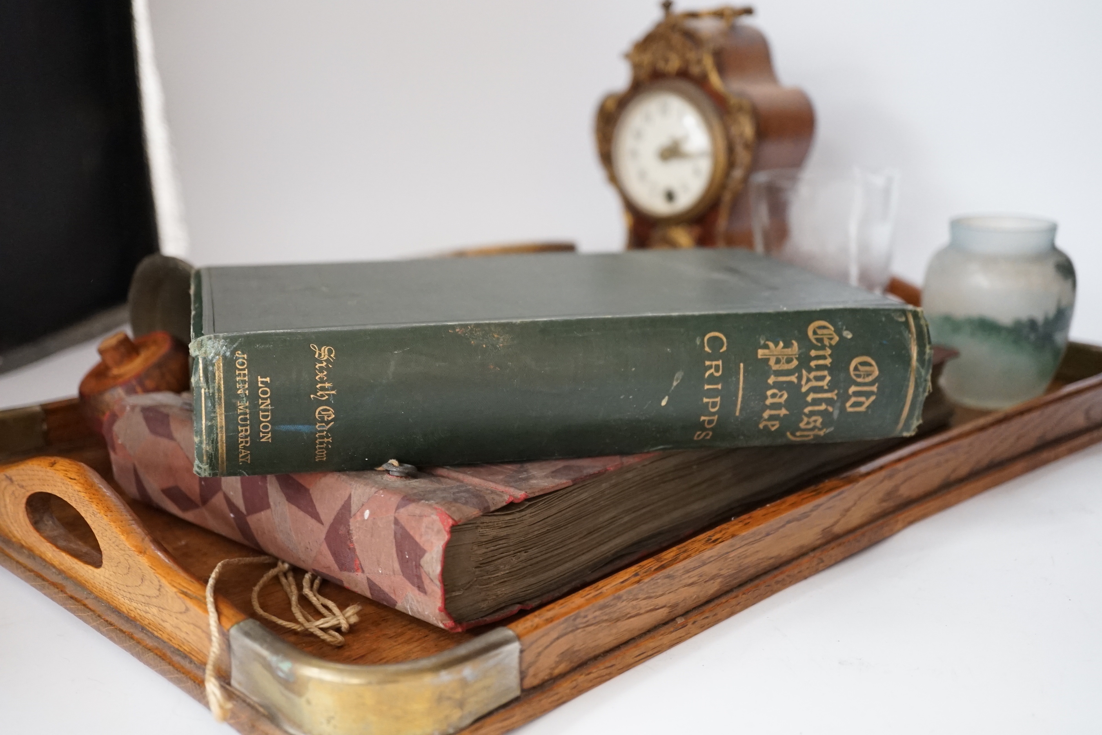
Estimate the distance from the camera to the brown wooden object near [133, 370].
a) 566 mm
b) 1146 mm
a
The clock dial or the frosted glass vase near [999, 309], farther from camera?
a) the clock dial
b) the frosted glass vase
a
Please compare point [1092, 287] and the green hardback book and say which is nearer to the camera.
a) the green hardback book
b) point [1092, 287]
a
How far is the brown wooden object near [133, 370] to the frosted glass vase near [999, 309]?
a) 321 mm
b) 177 mm
c) 98 mm
d) 583 mm
a
Give the depth of point [1070, 508] relative to the camera.
a) 865 mm
b) 577 mm
b
